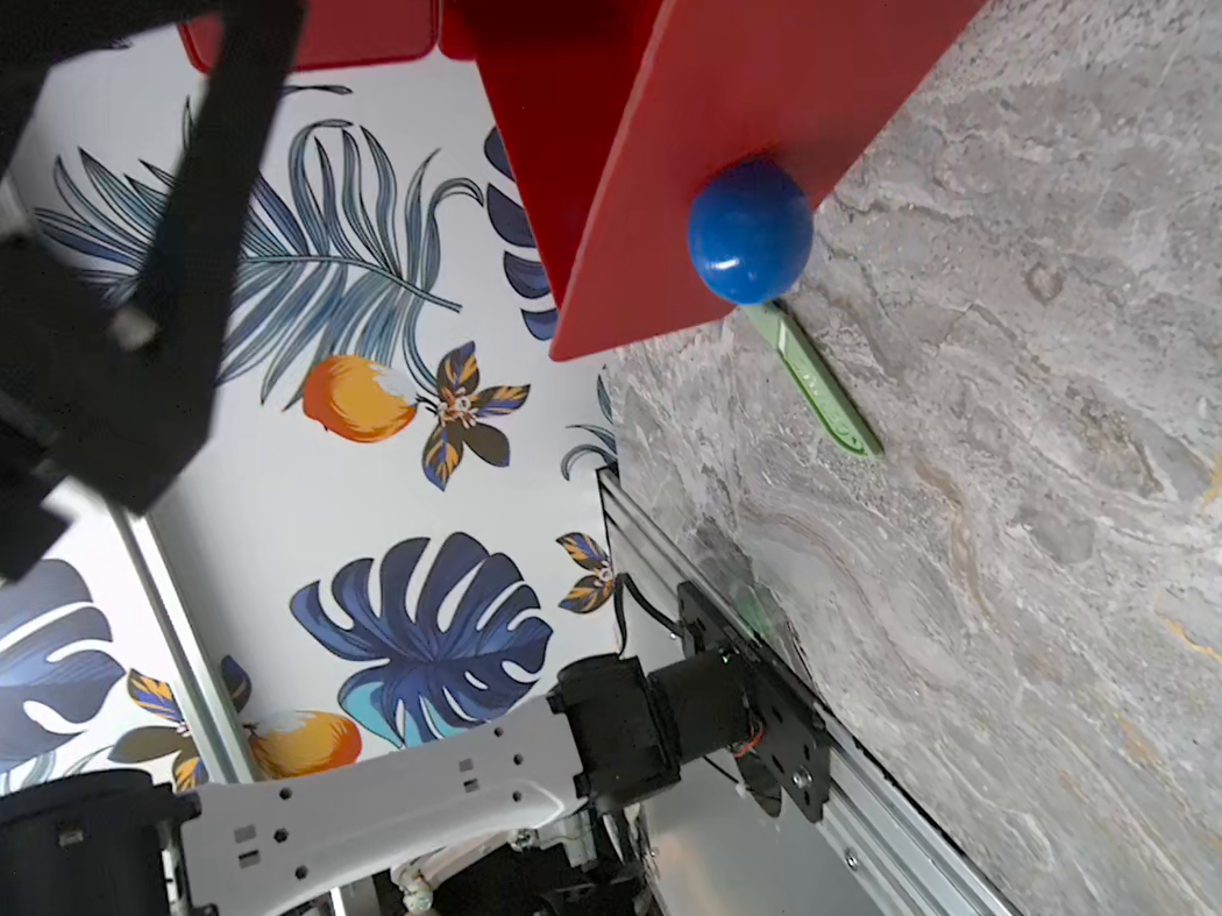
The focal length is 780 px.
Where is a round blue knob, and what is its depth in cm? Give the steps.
Position in the image: (754, 212)
Endpoints: (704, 281), (798, 187)
Apparent size = sqrt((798 - 704)^2 + (281 - 187)^2) = 133 px
Actual size: about 3.0 cm
Distance = focal length * actual size / apparent size = 780 * 3.0 / 133 = 17.6 cm
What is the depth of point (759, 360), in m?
0.43
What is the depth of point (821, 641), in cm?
44.5
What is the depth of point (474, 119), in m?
0.62
